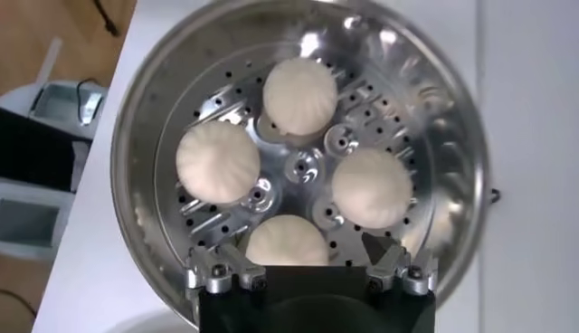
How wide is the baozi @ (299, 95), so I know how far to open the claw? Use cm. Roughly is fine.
7 centimeters
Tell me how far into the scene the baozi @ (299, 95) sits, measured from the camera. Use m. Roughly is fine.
0.28 meters
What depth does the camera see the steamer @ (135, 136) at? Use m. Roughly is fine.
0.24 meters
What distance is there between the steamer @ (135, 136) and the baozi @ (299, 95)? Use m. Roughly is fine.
0.15 meters
